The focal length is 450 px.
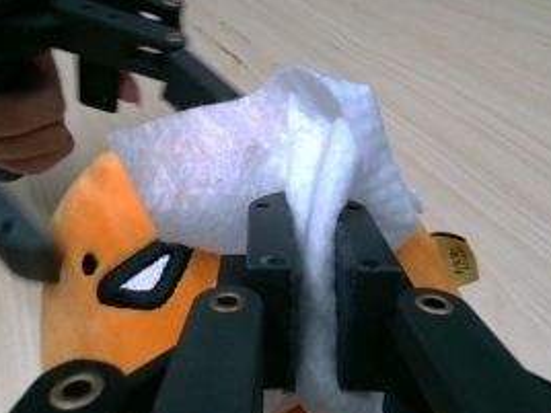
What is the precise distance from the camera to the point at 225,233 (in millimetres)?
100

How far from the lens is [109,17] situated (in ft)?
0.52

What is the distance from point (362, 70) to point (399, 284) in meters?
0.31

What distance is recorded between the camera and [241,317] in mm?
64

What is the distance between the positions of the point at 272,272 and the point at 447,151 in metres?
0.25

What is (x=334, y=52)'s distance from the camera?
38.2 centimetres

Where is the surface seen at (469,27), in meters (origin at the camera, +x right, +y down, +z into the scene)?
(0.175, -0.162, 0.405)

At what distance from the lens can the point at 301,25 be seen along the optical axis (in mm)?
420

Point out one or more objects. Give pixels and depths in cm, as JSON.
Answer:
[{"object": "white wipe", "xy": [255, 144], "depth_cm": 11.0}, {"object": "toy", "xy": [101, 249], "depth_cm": 10.7}]

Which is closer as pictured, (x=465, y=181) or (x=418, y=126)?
(x=465, y=181)

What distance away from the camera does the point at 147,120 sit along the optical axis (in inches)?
12.76

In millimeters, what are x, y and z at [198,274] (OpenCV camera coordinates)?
(-18, 16, 106)

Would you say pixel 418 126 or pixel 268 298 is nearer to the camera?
pixel 268 298

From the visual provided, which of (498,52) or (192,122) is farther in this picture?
(498,52)

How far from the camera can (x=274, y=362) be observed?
7.7cm

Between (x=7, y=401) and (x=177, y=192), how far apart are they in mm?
149

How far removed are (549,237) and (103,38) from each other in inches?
9.17

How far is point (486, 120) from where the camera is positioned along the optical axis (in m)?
0.31
